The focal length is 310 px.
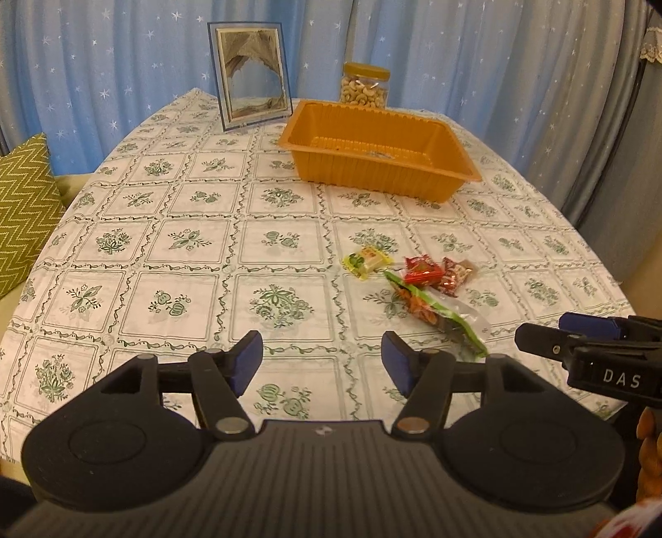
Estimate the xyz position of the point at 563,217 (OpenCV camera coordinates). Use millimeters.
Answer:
(452, -83, 449)

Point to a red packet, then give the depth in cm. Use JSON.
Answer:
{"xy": [421, 269], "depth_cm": 28.9}

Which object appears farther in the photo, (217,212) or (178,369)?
(217,212)

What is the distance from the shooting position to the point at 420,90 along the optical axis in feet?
2.66

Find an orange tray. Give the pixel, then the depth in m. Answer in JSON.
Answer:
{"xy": [384, 171], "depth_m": 0.385}

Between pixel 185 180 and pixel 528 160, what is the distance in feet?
4.37

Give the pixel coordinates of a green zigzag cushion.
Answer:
(25, 206)

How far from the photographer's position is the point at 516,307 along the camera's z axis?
0.28m

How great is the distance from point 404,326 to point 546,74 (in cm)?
116.5

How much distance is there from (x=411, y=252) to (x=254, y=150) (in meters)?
0.31

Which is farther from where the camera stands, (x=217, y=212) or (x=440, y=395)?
(x=217, y=212)

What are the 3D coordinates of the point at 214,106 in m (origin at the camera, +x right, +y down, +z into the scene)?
(-0.267, -0.385, 0.662)

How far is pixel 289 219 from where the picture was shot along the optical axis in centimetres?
35.5

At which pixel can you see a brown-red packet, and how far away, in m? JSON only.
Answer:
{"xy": [455, 272], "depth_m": 0.290}

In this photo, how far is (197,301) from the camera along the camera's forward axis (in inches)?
10.14

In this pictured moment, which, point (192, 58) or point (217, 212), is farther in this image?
point (192, 58)

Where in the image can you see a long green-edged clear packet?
(438, 314)

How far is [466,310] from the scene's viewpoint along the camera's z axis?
26.1cm

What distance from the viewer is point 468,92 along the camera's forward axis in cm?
86.2

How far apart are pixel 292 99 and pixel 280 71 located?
0.23 metres

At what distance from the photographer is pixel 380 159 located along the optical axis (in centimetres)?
36.1

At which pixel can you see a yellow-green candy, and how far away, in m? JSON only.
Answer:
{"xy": [368, 260], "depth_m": 0.301}

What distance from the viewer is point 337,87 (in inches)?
30.66
